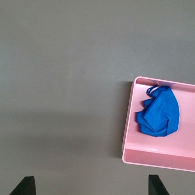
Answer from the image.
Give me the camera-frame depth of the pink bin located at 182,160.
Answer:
61.0 cm
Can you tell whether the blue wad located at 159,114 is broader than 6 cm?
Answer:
yes
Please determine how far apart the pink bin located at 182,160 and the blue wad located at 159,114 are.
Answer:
17.5 cm
